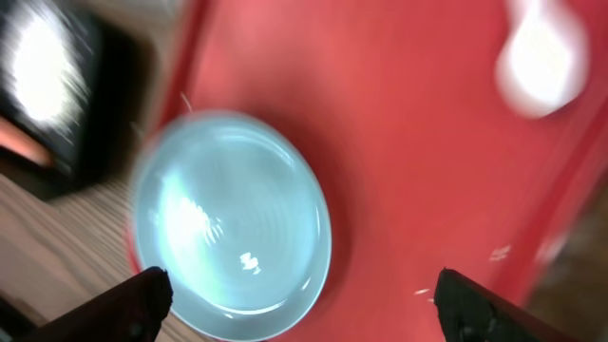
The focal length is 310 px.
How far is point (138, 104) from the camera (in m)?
0.292
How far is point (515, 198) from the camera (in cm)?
19.4
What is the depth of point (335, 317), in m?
0.240
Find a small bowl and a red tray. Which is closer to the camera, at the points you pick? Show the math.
Small bowl: at (231, 222), depth ≈ 26.0 cm
Red tray: at (457, 180), depth ≈ 20.4 cm
Compare the depths: 20.4 < 26.0
Answer: red tray
